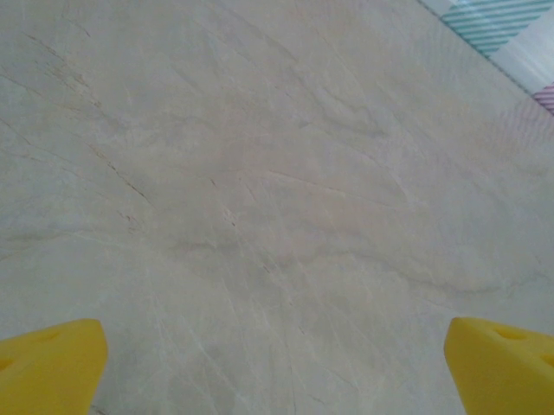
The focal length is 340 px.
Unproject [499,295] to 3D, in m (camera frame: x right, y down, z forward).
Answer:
(0.185, 0.070, 0.273)

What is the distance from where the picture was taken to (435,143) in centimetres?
31.4

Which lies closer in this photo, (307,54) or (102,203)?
(102,203)

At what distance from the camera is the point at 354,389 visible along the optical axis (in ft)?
0.62

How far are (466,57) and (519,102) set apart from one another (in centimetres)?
9.4

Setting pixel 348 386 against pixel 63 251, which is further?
pixel 348 386

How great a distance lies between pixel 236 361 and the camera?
0.556ft

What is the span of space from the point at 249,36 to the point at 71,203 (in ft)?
0.59

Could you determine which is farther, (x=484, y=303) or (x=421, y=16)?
(x=421, y=16)

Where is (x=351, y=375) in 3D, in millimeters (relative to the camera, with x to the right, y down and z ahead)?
(46, 95, 193)

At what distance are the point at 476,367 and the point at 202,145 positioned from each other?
0.17 m

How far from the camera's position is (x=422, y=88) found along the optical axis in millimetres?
340

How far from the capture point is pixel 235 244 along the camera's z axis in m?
0.19

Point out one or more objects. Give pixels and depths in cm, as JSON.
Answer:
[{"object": "veined counter", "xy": [260, 173], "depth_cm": 21.7}]

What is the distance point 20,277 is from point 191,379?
0.09 metres

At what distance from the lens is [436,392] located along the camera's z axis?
213 millimetres

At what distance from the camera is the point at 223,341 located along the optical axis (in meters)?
0.17

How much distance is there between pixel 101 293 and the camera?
155 mm
